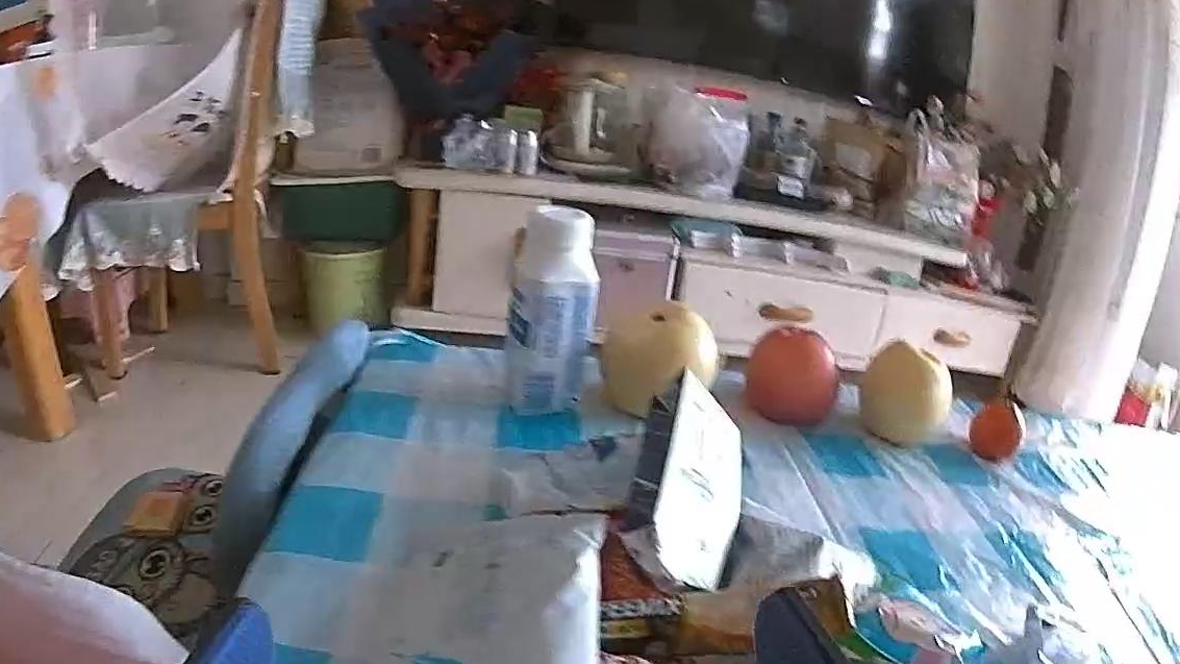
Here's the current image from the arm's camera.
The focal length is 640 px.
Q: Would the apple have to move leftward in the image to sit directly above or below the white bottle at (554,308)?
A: yes
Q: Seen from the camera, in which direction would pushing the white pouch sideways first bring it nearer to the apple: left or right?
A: right
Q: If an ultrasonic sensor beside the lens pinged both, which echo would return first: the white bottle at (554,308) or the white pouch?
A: the white pouch
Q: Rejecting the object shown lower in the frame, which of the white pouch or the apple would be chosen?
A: the apple
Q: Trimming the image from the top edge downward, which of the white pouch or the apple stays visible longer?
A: the white pouch
